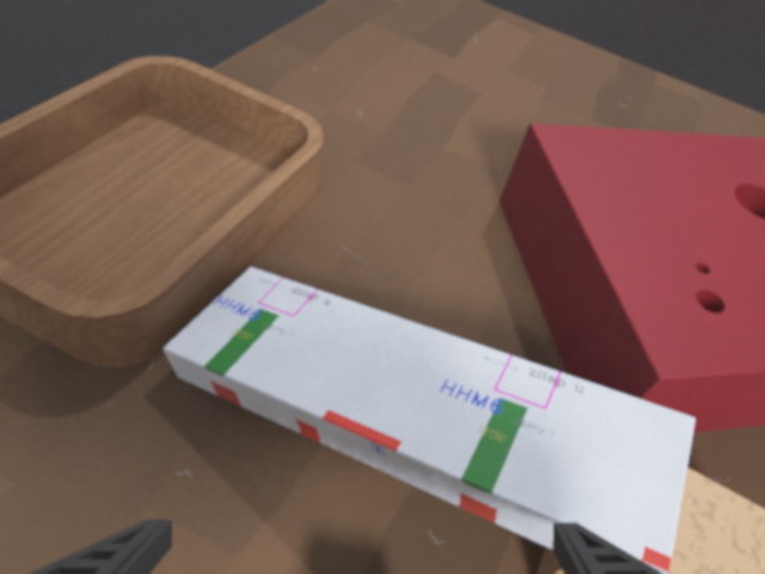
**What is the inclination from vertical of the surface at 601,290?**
0°.

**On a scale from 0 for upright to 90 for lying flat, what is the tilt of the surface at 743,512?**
90°.

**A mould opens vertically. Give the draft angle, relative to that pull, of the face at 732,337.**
90°.

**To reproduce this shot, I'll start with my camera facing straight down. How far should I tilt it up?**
40°.

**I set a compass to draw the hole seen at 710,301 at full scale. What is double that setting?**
1 cm.

